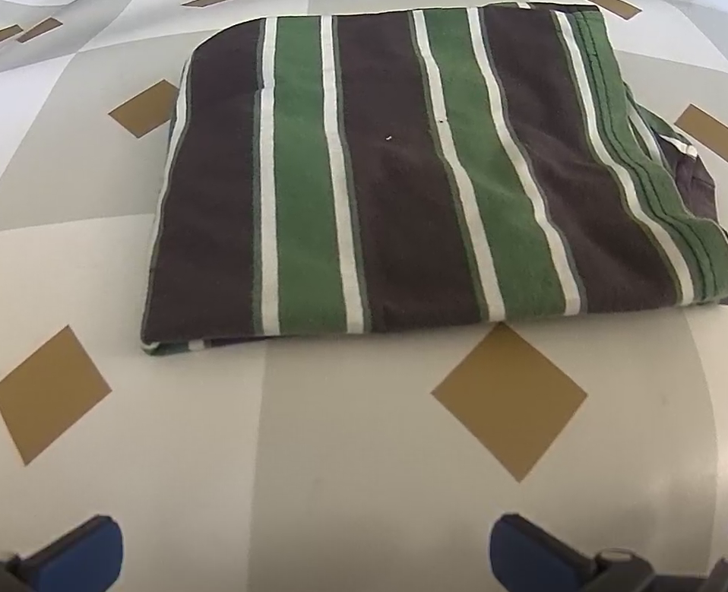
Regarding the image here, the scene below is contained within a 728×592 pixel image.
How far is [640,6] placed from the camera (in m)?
0.436

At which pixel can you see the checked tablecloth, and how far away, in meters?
(331, 459), 0.179 meters

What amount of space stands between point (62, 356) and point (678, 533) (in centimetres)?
24.4

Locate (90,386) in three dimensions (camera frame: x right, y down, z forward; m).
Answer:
(-0.102, 0.032, 0.194)

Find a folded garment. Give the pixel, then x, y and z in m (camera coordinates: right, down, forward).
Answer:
[430, 178], at (0.028, -0.049, 0.229)

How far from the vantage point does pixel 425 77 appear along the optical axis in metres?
0.264

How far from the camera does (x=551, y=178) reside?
233mm

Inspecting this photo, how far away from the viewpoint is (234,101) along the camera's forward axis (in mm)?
256

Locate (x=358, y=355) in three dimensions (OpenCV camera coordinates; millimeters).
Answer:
(-2, 21, 202)

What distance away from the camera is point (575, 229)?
0.215 metres

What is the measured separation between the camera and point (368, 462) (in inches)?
7.02

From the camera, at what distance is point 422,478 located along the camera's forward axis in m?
0.176

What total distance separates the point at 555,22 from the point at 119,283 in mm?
258

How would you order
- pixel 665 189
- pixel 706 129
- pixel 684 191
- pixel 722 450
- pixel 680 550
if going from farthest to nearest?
pixel 706 129 > pixel 684 191 > pixel 665 189 > pixel 722 450 > pixel 680 550

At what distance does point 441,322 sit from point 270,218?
0.253 ft

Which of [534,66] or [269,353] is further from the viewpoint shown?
[534,66]

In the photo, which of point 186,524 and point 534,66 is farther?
point 534,66

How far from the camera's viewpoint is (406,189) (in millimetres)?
225

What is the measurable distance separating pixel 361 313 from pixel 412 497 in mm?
64
